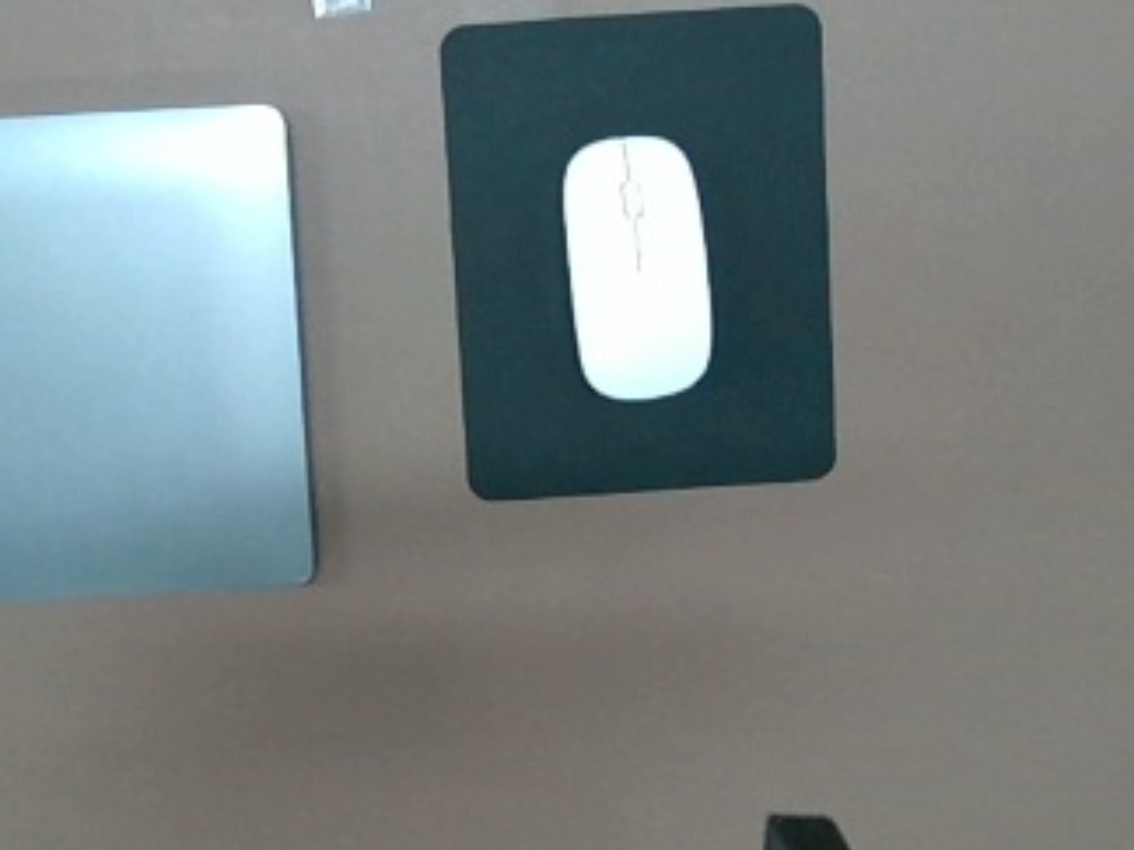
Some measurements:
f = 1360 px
The physical width of the white mouse comes out to 5.7 cm.
The span of the white mouse along its longest direction is 11.5 cm.
